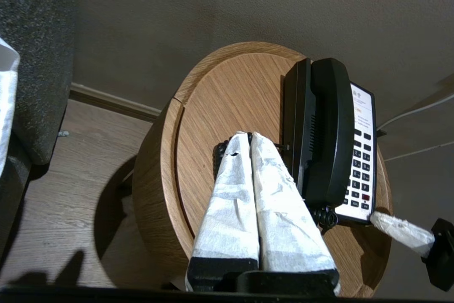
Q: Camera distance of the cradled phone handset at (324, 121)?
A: 354 millimeters.
